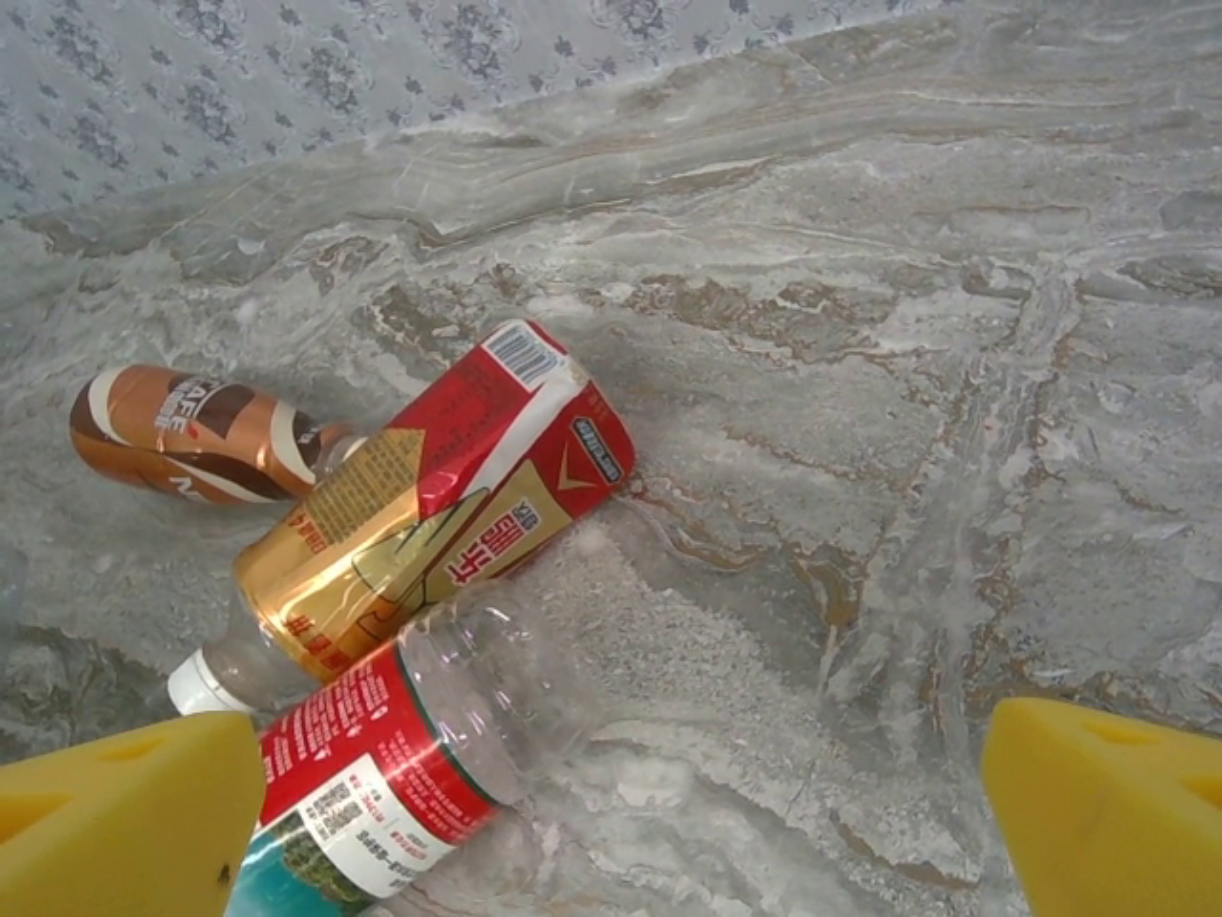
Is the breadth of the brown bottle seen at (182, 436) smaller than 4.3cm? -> no
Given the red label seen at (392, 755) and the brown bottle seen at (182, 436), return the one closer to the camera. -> the red label
